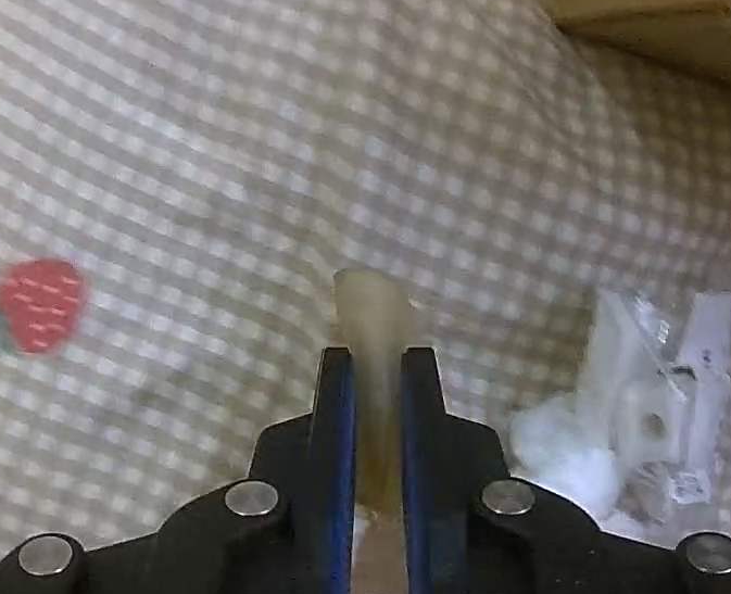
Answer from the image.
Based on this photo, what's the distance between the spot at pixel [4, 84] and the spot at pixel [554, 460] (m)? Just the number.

0.167

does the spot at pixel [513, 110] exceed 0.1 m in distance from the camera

Yes.

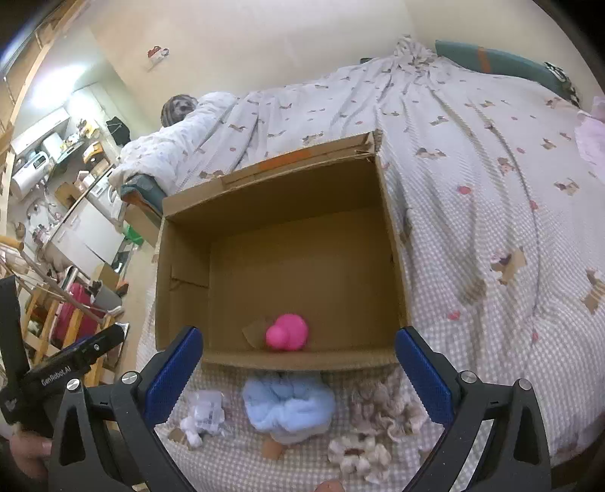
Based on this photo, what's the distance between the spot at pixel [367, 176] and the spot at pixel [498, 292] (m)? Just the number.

0.201

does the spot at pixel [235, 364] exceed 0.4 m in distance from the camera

No.

